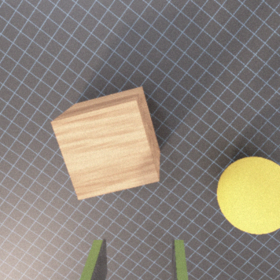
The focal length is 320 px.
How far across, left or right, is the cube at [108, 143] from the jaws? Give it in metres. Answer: left 0.015m
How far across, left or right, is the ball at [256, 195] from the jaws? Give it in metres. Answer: right 0.059m
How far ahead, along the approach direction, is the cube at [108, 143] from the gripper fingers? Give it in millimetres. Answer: 20mm
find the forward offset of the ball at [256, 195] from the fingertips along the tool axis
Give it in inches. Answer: 0.9in
